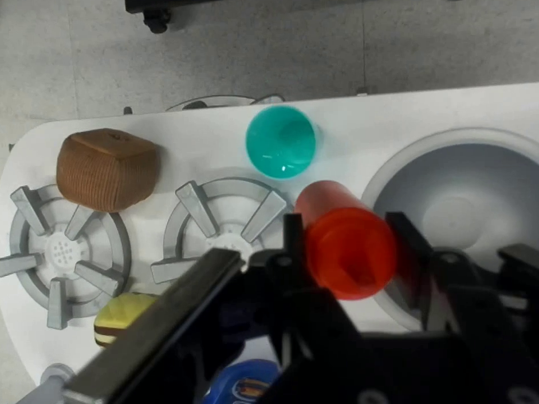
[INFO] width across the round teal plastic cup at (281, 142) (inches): 2
